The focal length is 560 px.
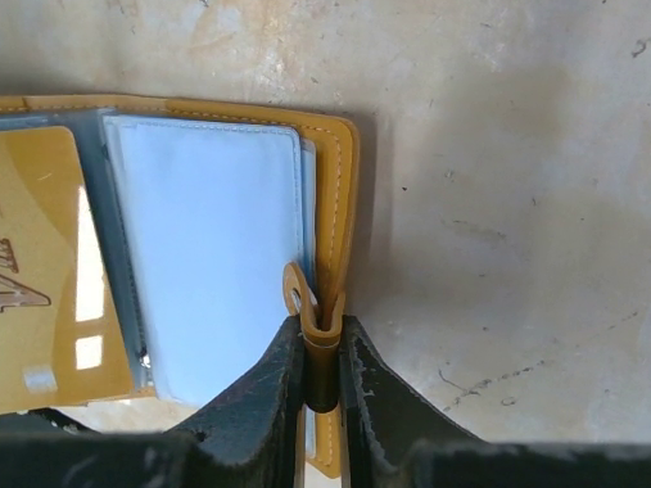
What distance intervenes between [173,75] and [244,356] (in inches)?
3.18

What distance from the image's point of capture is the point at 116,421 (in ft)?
0.729

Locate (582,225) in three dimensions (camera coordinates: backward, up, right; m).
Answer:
(-0.119, 0.004, 0.056)

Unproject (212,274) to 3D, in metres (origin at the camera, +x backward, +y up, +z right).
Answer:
(-0.156, -0.008, -0.031)

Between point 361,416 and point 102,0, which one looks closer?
point 361,416

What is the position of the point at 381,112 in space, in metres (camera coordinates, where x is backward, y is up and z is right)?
(-0.129, 0.031, 0.013)

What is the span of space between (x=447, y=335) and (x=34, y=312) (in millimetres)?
119

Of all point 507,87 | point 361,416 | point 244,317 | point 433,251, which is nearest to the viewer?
point 361,416

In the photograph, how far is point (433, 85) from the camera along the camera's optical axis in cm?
12.2

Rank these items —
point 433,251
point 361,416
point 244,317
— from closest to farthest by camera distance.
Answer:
point 361,416 < point 433,251 < point 244,317

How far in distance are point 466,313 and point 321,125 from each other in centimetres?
5.9

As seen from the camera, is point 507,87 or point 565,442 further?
point 565,442

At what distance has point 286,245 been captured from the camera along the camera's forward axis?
144mm

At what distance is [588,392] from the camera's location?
0.438 feet

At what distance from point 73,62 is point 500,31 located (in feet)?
0.390

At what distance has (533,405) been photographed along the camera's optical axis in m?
0.141

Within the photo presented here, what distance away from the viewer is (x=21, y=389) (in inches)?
6.75

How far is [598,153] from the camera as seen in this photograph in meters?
0.113

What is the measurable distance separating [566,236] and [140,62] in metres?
0.118

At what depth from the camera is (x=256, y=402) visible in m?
0.087

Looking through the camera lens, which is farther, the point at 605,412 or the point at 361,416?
the point at 605,412

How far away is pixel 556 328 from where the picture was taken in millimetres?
131

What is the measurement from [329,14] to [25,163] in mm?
89
